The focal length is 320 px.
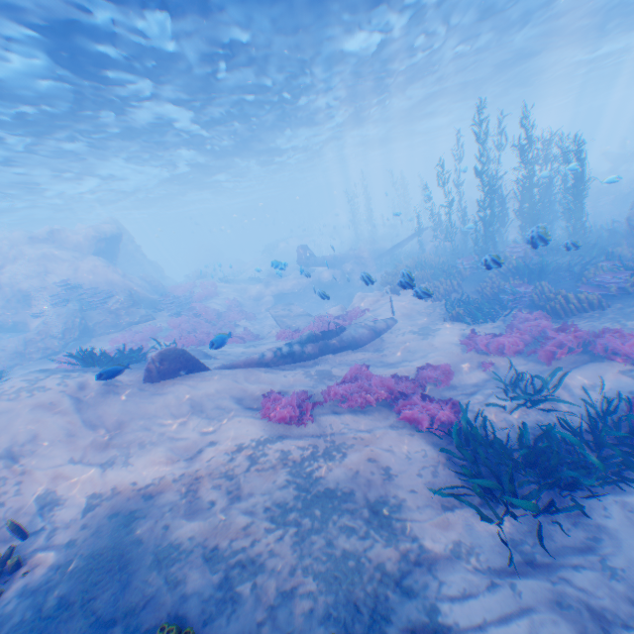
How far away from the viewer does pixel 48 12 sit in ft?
30.3

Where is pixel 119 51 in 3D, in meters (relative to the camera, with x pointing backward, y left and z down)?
(-11.66, 7.27, -9.78)

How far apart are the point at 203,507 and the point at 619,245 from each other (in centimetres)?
1857

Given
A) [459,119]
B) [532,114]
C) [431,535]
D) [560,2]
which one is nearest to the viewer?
[431,535]

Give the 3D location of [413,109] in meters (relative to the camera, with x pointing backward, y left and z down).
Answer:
(-30.42, -9.27, -19.92)

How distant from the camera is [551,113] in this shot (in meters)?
57.2

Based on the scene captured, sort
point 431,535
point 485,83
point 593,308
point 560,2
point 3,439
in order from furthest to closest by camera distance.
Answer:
point 485,83, point 560,2, point 593,308, point 3,439, point 431,535

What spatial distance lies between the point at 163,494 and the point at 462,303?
42.0ft

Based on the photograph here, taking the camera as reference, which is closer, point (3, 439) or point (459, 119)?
point (3, 439)

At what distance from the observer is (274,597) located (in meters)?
4.50

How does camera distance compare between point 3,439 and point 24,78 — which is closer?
point 3,439

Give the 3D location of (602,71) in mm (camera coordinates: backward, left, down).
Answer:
(-34562, -31160, -26732)

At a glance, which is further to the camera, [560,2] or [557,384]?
[560,2]

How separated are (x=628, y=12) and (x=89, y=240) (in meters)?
39.1

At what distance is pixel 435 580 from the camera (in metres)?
4.59

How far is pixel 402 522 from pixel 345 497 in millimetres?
1095

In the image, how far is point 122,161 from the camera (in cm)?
2433

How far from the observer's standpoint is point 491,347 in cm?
1009

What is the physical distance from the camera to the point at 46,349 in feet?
53.3

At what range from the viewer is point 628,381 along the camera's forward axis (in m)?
7.18

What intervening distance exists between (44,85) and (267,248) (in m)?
30.1

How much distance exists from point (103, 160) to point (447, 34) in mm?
23557

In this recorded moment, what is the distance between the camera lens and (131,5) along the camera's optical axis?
9727mm
